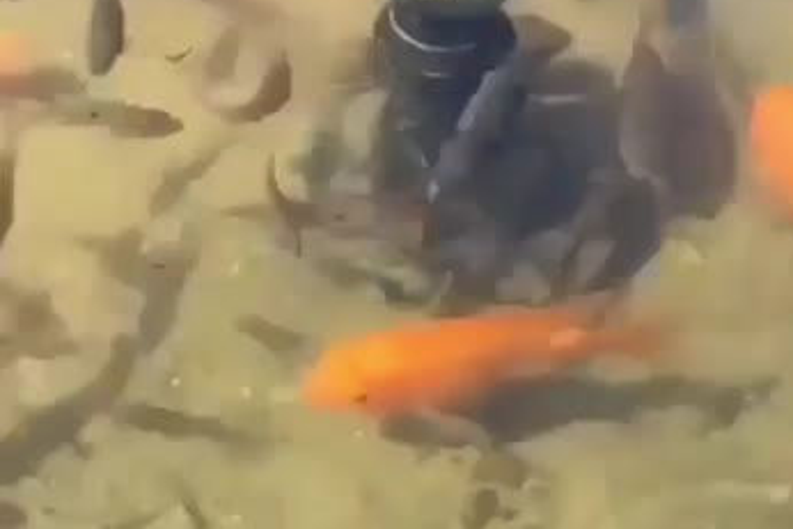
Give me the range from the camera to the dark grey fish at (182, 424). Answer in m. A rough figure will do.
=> The camera is 1.30 m from the dark grey fish at (182, 424).
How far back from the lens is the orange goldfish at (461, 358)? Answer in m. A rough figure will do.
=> It's roughly 1.29 m from the lens.
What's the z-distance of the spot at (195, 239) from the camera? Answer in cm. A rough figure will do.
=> Looks like 139 cm.
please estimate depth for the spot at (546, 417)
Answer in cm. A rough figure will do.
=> That's 130 cm.
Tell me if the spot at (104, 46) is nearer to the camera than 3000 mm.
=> yes
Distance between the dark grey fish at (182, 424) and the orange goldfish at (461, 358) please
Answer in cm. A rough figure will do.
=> ~12 cm
